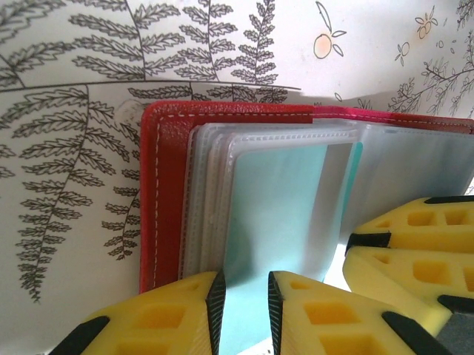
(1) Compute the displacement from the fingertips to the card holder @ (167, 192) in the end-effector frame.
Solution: Left 2 centimeters, up 4 centimeters, back 0 centimeters.
